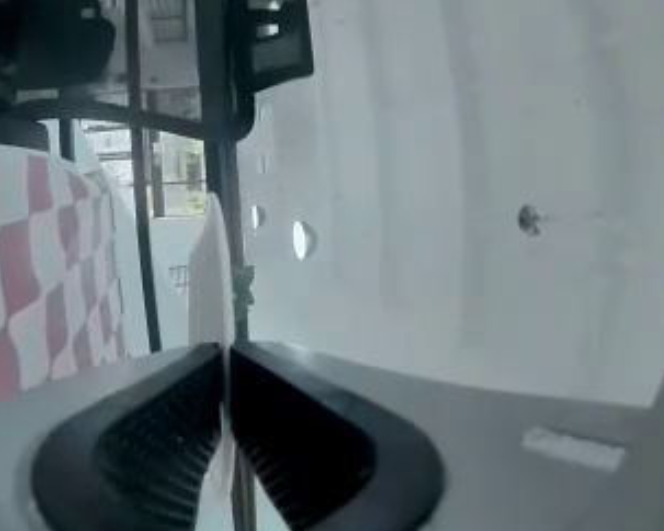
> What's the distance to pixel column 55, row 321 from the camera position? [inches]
It's 12.8 in away.
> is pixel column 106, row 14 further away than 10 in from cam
yes
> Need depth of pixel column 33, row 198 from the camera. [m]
About 0.265 m.
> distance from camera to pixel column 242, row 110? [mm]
That's 619 mm.
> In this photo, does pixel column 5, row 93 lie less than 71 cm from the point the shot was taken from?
yes
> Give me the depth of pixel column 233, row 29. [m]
Somewhere near 0.553 m.
